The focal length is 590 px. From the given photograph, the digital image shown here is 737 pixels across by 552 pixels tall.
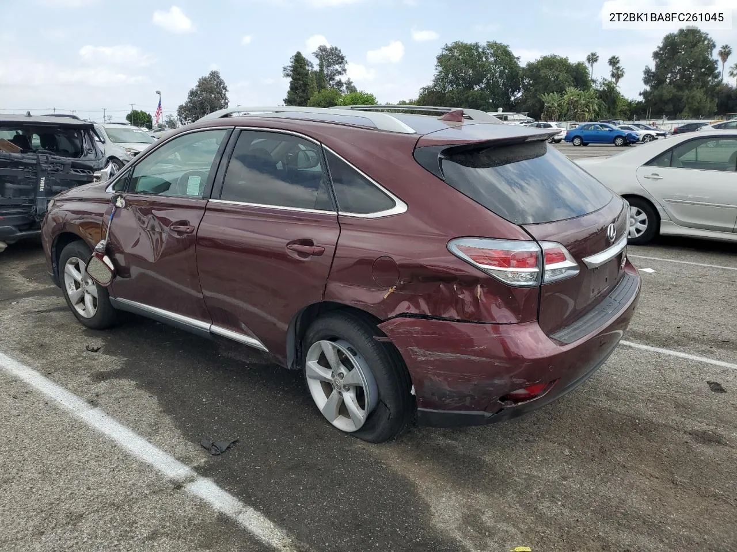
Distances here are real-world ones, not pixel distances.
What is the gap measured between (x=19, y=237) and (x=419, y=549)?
20.7 ft

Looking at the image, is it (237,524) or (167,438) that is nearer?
(237,524)

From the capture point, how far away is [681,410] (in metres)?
3.43

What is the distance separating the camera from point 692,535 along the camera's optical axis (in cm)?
242

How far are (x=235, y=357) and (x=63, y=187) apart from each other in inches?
174

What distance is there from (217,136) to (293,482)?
212 cm

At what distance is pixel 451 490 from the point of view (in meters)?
2.73

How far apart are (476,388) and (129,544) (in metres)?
1.58

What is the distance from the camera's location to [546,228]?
265 cm

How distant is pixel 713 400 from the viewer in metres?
3.55

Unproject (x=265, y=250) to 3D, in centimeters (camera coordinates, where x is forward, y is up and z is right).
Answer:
(314, 13, -55)

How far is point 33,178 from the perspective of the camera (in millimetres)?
6836

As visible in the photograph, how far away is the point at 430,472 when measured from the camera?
2857 millimetres

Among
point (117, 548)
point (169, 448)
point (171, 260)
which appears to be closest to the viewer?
point (117, 548)

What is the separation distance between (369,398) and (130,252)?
213 cm

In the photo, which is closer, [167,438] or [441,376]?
[441,376]

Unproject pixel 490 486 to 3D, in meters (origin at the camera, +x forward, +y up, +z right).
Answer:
(2.76, -0.99, 0.58)

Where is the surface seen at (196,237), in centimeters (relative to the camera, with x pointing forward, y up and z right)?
(351, 23, -103)

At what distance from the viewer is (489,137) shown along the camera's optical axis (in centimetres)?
291

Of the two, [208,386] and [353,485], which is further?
[208,386]

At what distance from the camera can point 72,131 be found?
27.1 feet

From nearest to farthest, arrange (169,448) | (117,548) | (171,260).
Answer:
(117,548) → (169,448) → (171,260)

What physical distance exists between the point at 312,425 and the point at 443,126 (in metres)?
1.79
